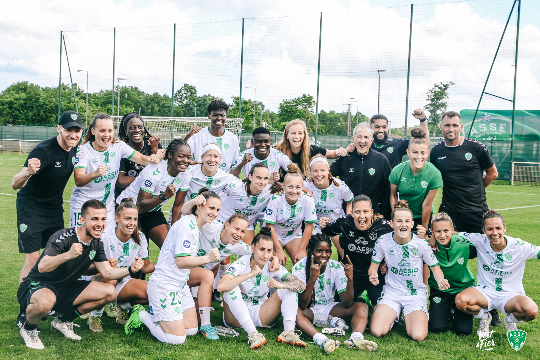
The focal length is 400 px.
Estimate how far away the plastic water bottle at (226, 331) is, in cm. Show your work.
Opposite edges: (215, 329), (238, 334)
Real size ≈ 23.9 cm
Apparent size = √((238 − 215)² + (334 − 329)²) = 24 px
Depth = focal length × real size ÷ apparent size = 400 × 23.9 ÷ 24 = 398.3 cm
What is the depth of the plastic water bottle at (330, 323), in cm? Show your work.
Opposite edges: (313, 322), (348, 327)
Real size ≈ 37.2 cm
Apparent size = √((348 − 313)² + (327 − 322)²) = 35 px
Depth = focal length × real size ÷ apparent size = 400 × 37.2 ÷ 35 = 425.1 cm
